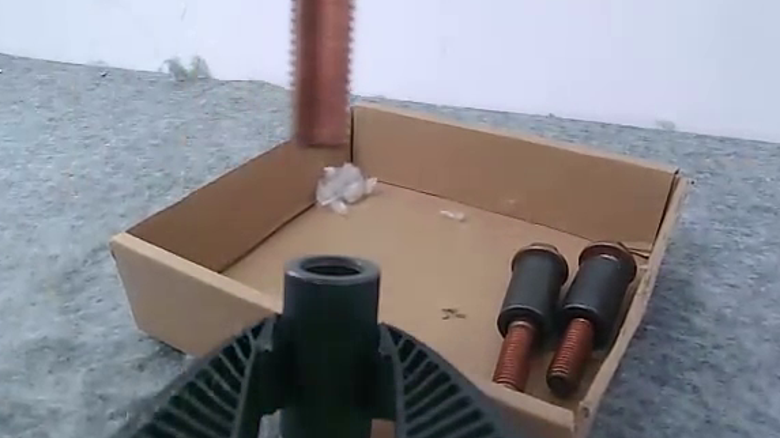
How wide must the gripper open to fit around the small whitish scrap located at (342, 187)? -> ~0.9 in
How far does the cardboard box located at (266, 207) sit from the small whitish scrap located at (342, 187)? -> ~1.9 in
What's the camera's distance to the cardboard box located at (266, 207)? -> ~11.2 in
